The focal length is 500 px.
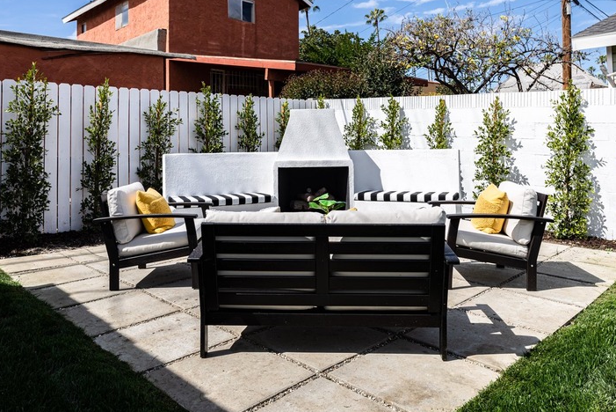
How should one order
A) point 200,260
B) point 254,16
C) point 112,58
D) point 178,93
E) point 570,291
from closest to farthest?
point 200,260 → point 570,291 → point 178,93 → point 112,58 → point 254,16

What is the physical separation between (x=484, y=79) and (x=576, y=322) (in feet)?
36.0

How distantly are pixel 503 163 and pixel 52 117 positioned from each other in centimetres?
629

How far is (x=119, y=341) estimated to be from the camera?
314 centimetres

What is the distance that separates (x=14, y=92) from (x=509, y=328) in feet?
20.0

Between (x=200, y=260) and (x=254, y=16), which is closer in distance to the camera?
(x=200, y=260)

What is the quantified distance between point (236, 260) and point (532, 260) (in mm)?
2654

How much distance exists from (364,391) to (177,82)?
13.3 metres

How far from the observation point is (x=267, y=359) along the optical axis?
113 inches

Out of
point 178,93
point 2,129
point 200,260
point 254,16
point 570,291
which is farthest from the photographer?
point 254,16

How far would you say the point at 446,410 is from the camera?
90.7 inches

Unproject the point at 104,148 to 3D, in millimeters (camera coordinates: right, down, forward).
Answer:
(-2822, -796, 6887)

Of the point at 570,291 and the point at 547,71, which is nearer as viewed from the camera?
the point at 570,291

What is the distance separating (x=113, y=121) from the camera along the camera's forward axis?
7.10 meters

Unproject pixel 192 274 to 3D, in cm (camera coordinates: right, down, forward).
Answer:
(-87, 52, 377)

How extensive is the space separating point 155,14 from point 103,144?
10.2 m

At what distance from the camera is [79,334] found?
3.19 meters

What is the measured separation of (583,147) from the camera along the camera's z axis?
6.44m

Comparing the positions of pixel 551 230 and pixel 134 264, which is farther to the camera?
pixel 551 230

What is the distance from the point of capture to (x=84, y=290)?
166 inches

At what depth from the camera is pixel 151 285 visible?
14.4 ft

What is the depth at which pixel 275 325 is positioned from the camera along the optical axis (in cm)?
292

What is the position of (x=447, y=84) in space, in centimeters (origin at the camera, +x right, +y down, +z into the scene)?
(377, -329, 1342)
